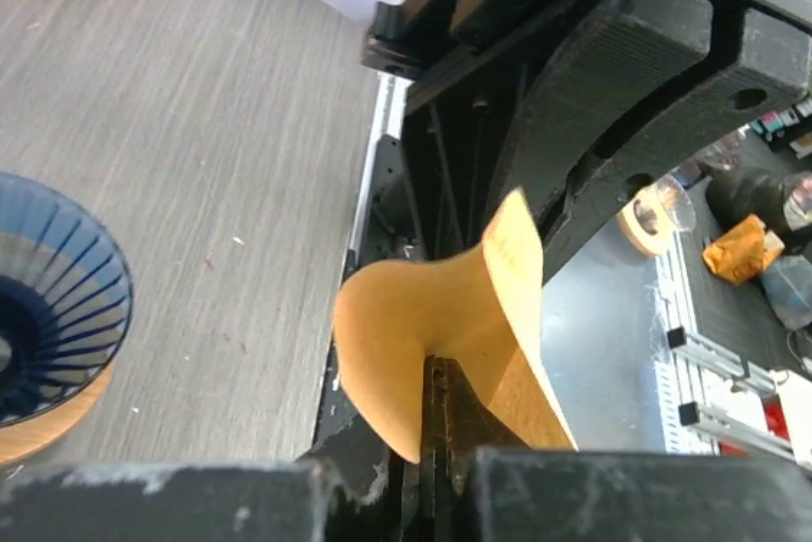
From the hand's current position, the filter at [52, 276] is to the left.
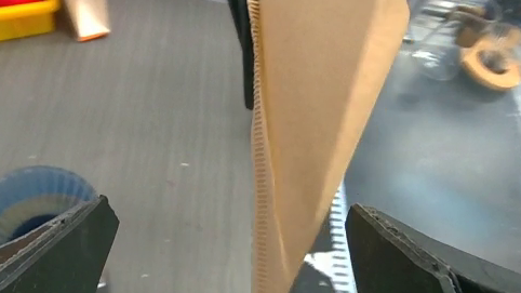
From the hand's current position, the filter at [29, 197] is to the left.
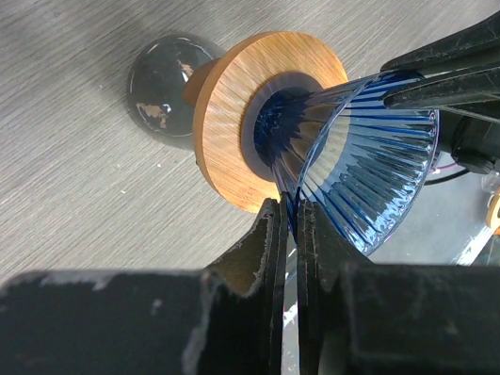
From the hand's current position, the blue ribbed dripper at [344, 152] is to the right.
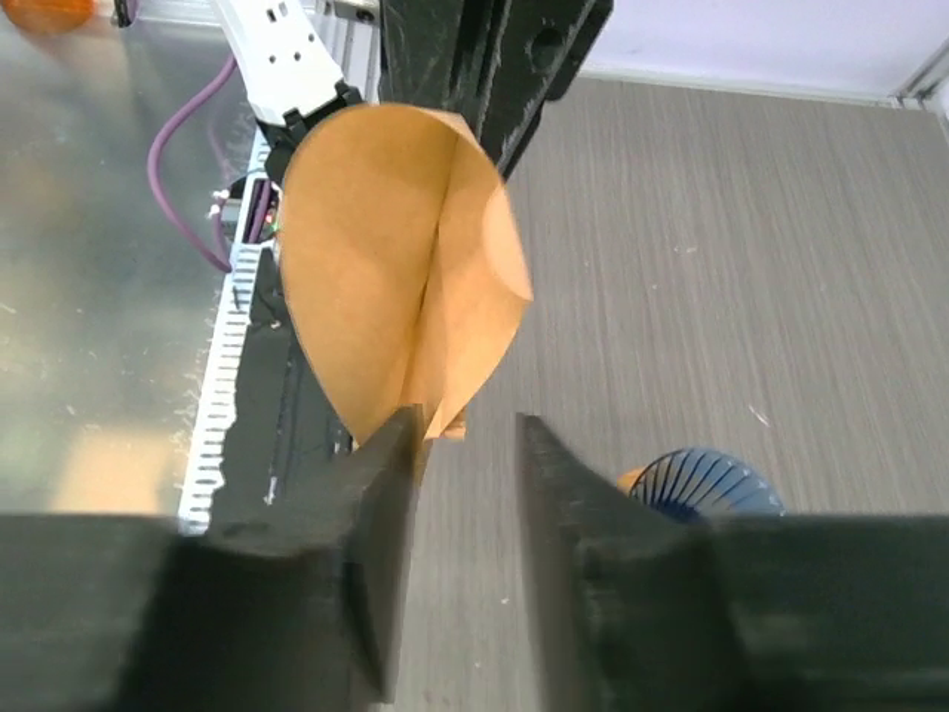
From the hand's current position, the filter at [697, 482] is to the right.
